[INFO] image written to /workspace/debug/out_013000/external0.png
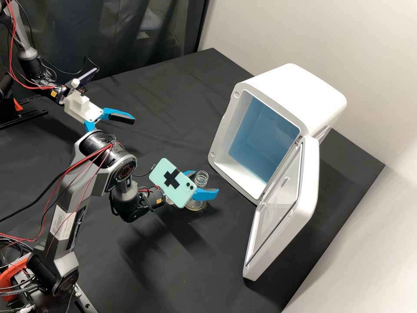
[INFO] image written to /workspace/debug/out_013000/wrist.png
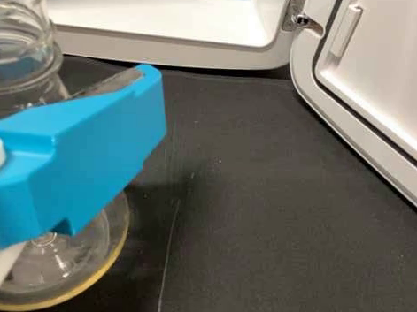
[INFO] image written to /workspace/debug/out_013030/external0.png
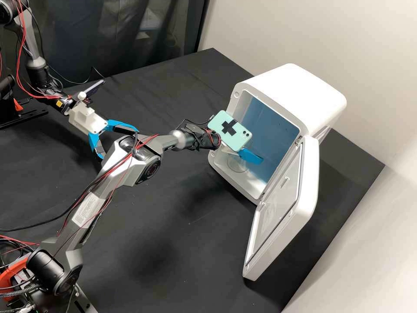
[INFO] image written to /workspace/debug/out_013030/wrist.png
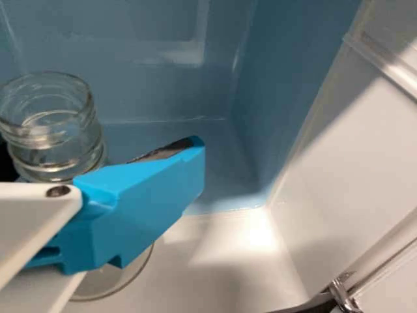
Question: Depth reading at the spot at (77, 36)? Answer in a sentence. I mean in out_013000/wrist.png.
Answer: The camera is separated from the spot at (77, 36) by 0.290 metres.

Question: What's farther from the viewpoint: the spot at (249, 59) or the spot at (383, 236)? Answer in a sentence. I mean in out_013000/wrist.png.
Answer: Between the spot at (249, 59) and the spot at (383, 236), the greater distance from the camera belongs to the spot at (249, 59).

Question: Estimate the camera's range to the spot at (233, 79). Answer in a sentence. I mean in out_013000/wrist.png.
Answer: The spot at (233, 79) has a depth from the camera of 0.310 metres.

